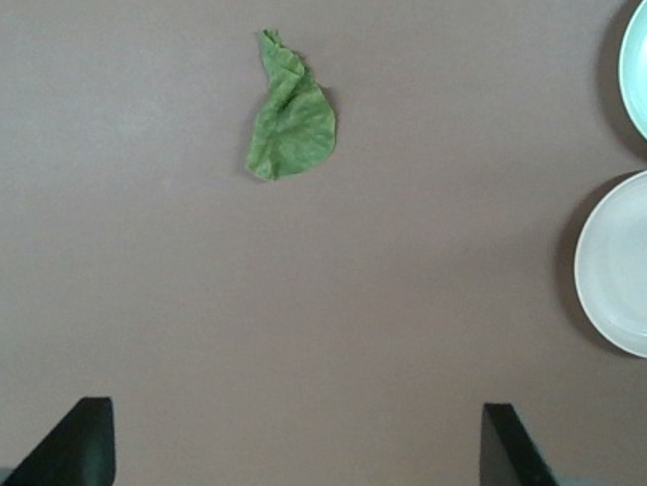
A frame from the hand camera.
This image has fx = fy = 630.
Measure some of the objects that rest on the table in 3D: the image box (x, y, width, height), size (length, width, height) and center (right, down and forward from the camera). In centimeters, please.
green leaf: [246, 29, 90, 151]; [14.0, 8.1, 2.4]; [-2.8, -13.0, 60.4] cm

